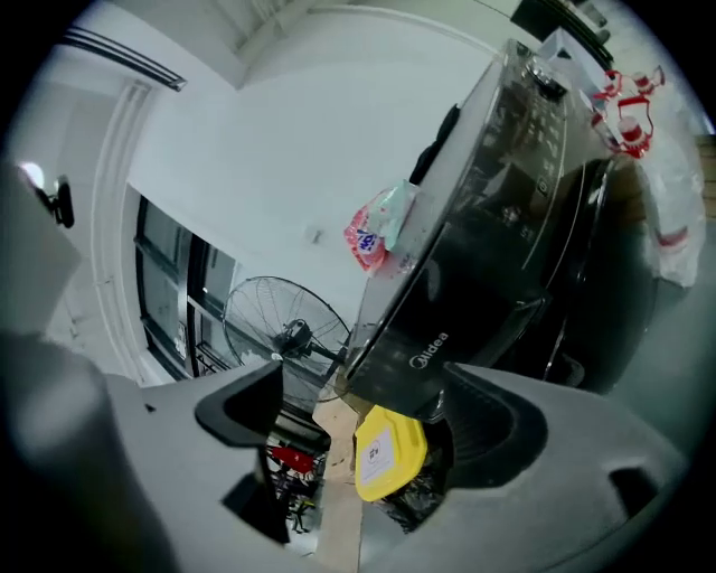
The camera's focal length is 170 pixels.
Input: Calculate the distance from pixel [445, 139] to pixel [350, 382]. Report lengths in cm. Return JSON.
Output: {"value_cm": 55.6}
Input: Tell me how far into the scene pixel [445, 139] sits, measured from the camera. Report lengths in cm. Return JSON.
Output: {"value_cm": 32.4}
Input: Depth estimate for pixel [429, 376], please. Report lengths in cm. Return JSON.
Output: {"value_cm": 16.9}
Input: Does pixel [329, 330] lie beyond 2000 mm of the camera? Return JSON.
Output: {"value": false}
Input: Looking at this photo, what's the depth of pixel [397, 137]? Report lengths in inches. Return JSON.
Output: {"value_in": 30.5}
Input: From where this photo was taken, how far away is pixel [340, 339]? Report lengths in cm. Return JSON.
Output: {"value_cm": 119.0}
